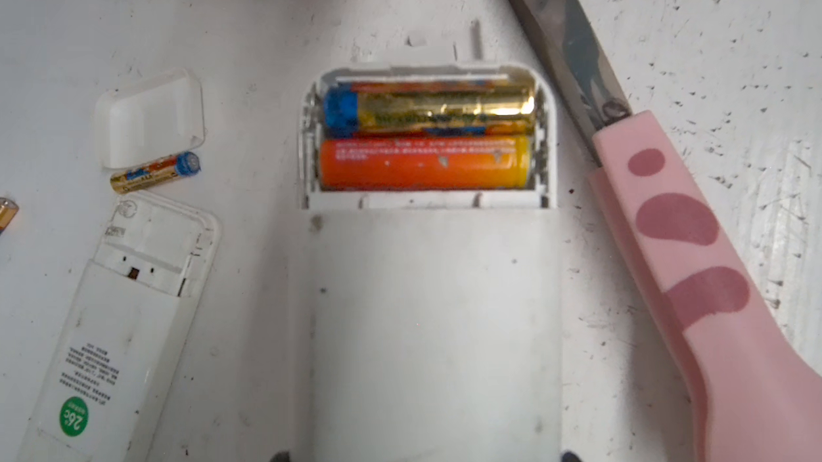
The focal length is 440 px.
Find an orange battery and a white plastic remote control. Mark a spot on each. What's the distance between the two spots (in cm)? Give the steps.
Orange battery: pixel (422, 165), depth ≈ 8.9 cm
White plastic remote control: pixel (429, 327), depth ≈ 8.2 cm
Offset across the image ≈ 2.9 cm
Depth offset = 8.9 − 8.2 = 0.7 cm
Distance = √(offset across the image² + depth offset²) = √(2.9² + 0.7²) = 3.0 cm
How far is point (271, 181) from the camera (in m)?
0.20
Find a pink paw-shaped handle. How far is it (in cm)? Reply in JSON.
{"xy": [702, 300], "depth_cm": 12.8}
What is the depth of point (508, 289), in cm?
8.2
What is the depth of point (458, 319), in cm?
8.2
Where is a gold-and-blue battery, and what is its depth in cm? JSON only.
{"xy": [429, 110], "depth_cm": 9.0}
